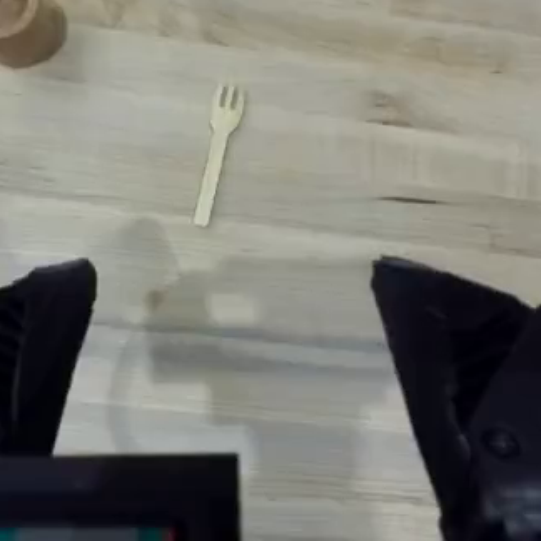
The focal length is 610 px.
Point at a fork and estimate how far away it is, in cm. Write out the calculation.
Pixel: (217, 156)
Edge pixels: (204, 225), (232, 84)
Apparent span = sqrt((232 - 204)^2 + (225 - 84)^2) = 144 px
True span ≈ 11.2 cm
Distance from the camera = focal length * true span / apparent span = 610 * 11.2 / 144 = 47.4 cm
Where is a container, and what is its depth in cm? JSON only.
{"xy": [7, 10], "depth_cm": 44.4}
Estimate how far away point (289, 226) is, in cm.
47.1
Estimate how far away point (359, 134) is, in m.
0.483
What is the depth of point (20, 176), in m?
0.456
